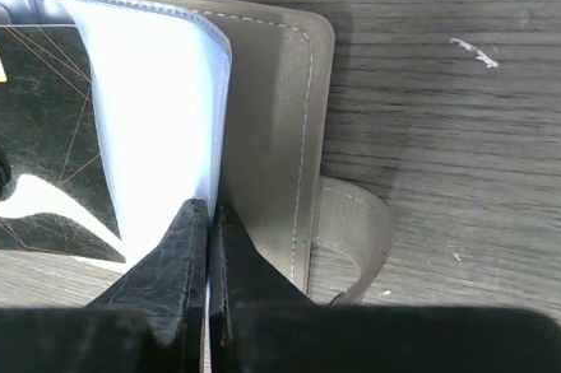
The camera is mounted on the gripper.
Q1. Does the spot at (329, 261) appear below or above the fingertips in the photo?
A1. In the photo, the spot at (329, 261) is below the fingertips.

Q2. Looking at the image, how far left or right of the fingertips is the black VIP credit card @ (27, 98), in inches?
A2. I'd say 1.9 in to the left.

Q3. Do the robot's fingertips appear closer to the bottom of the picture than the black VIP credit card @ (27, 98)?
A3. Yes.

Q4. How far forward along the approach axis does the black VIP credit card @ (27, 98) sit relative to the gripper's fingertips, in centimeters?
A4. I'd say 2.4 cm.

